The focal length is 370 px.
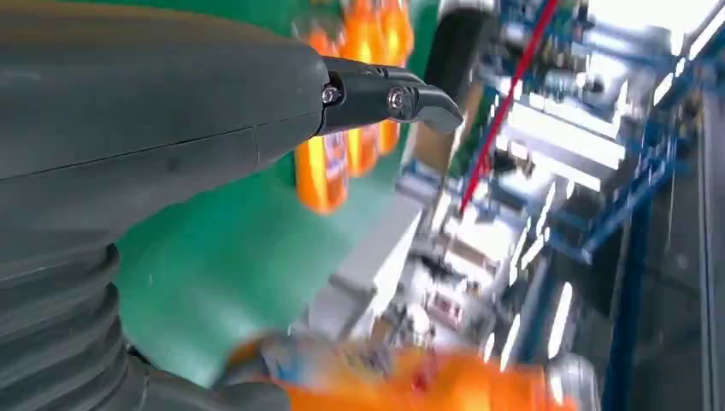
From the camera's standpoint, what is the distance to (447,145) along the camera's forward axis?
3.648 feet

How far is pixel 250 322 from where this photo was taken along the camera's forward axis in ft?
2.241

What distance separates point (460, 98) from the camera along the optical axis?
95.1cm
